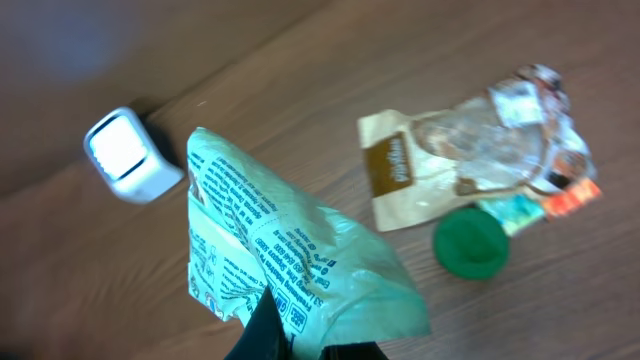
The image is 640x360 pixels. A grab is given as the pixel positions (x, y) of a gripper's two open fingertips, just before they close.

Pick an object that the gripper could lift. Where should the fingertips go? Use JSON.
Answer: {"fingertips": [[465, 201], [468, 287]]}

